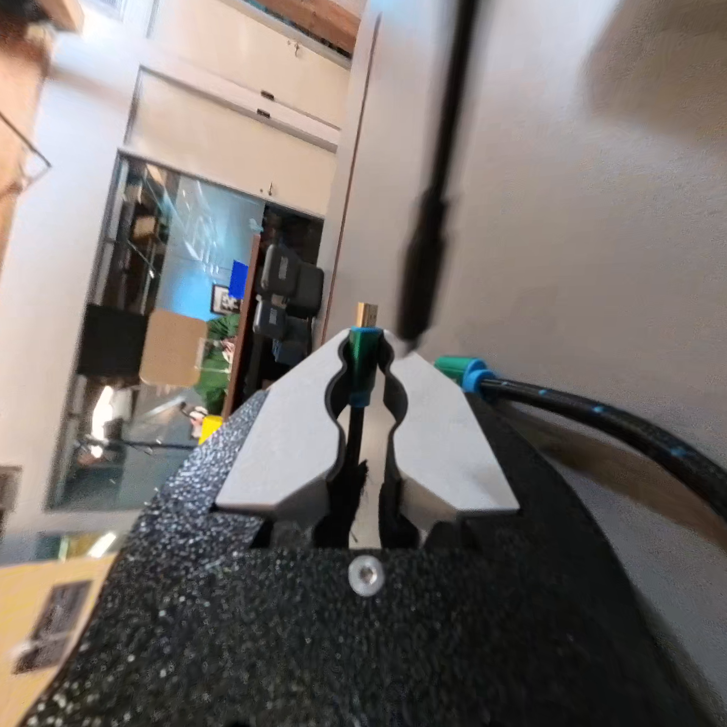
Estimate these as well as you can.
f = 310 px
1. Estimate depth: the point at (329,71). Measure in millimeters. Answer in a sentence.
Along the camera's viewing axis, the point at (329,71) is 4042 millimeters out.
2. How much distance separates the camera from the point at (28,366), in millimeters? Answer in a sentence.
From where the picture was taken, the point at (28,366) is about 2929 millimeters away.
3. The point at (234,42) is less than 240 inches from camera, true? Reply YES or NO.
YES
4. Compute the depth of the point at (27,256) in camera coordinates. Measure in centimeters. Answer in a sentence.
The range from the camera to the point at (27,256) is 292.2 centimeters.
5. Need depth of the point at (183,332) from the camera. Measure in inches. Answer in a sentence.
The camera is separated from the point at (183,332) by 57.4 inches.
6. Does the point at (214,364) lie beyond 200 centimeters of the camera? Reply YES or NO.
NO
